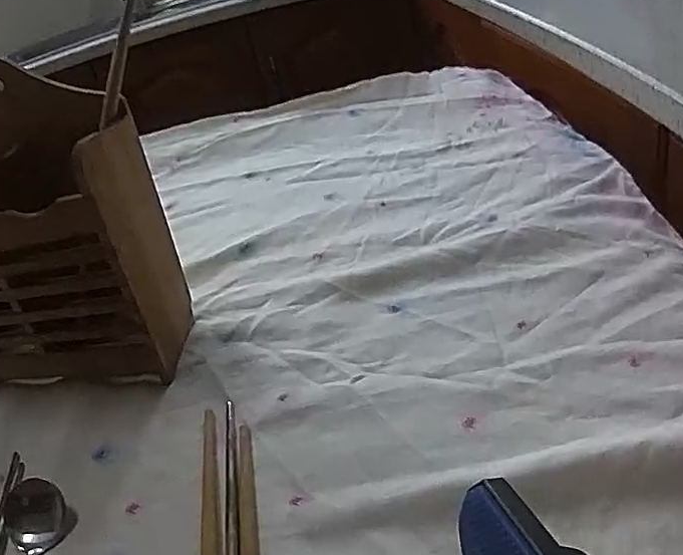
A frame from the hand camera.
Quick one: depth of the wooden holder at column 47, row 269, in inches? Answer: The depth is 11.2 inches.
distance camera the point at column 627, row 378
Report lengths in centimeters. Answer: The point at column 627, row 378 sits about 26.6 centimeters away.
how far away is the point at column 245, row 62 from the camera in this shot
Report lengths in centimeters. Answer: That's 128.4 centimeters.
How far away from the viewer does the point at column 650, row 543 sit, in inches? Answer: Roughly 7.8 inches from the viewpoint.
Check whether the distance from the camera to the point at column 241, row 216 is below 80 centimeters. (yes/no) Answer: yes
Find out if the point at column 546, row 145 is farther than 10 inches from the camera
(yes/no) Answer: yes
